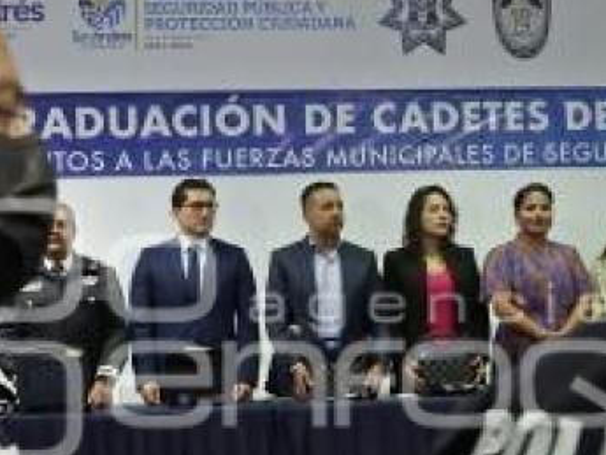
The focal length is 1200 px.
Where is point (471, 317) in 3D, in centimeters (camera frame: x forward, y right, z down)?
(579, 82, 43)

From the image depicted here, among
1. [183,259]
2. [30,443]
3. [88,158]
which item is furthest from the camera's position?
[88,158]

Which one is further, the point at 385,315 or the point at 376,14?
the point at 376,14

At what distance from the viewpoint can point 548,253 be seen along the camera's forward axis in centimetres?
614

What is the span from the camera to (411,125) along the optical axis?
7.11 metres

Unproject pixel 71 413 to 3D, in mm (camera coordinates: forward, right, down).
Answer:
(4763, -932, 748)

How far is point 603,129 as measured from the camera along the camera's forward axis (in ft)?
23.7

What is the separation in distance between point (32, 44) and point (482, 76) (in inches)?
103

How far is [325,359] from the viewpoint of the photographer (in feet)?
18.6

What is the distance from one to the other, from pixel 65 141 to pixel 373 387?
2.67 meters

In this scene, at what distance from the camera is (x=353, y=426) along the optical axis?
4.90m

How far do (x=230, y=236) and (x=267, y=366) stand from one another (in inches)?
35.0

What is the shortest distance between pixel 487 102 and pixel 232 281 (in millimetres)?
2268

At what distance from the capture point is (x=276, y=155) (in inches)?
277

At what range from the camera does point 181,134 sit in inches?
276

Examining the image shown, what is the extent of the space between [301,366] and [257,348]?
0.52 metres

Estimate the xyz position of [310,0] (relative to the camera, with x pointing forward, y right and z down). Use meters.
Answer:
(7.11, 0.04, -1.31)

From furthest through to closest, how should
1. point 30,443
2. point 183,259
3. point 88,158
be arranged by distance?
point 88,158 > point 183,259 > point 30,443

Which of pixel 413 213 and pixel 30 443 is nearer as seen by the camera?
pixel 30 443

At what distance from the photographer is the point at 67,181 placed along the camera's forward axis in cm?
687

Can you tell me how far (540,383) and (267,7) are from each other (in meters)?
6.28

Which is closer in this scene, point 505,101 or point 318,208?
point 318,208

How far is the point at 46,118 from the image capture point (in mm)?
6917
